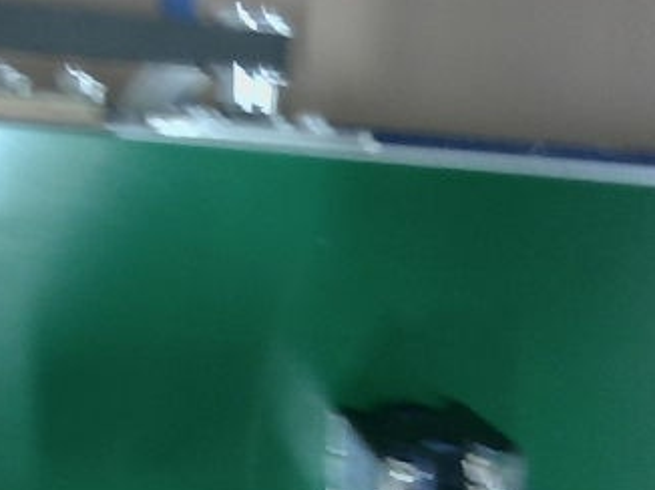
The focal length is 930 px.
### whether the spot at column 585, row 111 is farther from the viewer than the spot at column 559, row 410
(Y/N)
Y

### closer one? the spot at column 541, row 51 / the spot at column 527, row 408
the spot at column 527, row 408

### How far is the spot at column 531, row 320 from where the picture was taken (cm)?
21.8 centimeters

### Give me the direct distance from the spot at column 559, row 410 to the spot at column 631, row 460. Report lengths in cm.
2.2 centimeters

